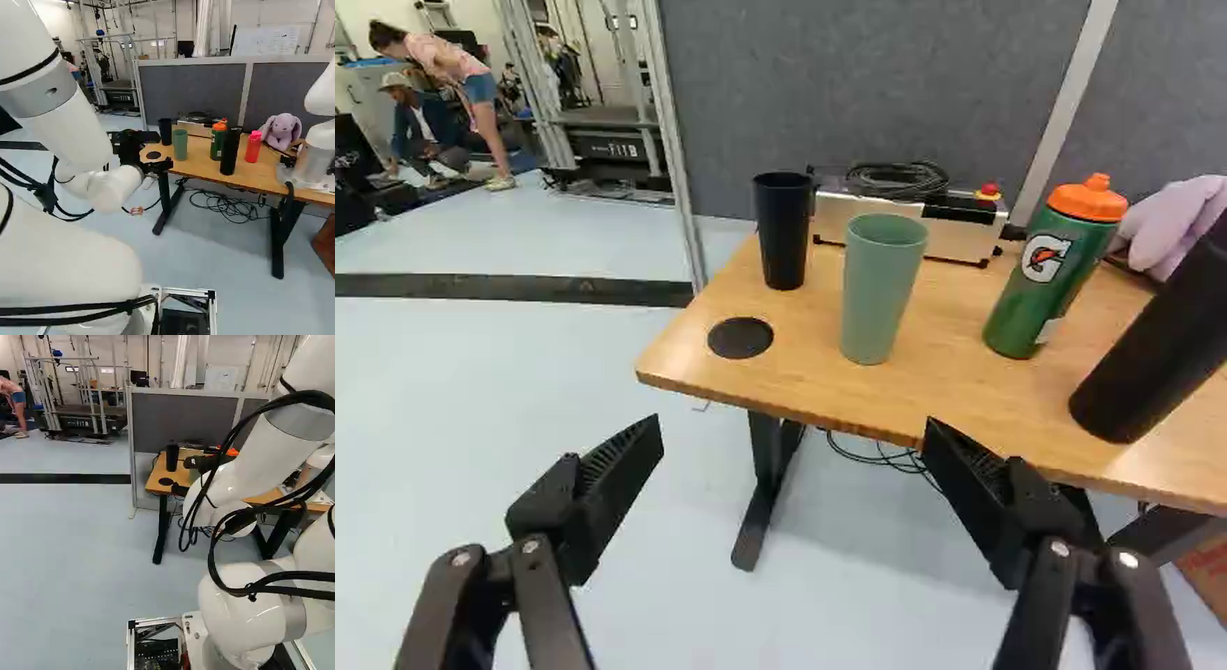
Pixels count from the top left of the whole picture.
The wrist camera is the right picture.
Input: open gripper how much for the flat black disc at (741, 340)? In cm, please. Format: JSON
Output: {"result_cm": 9.2}
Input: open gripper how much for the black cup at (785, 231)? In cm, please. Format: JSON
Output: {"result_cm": 7.6}
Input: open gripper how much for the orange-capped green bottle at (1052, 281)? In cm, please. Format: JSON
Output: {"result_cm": 7.5}
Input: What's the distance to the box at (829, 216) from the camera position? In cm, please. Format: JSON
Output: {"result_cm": 66.6}
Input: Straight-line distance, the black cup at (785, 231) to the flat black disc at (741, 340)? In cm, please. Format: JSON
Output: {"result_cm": 17.6}
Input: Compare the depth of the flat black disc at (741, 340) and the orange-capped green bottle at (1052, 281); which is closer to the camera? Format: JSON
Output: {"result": "orange-capped green bottle"}
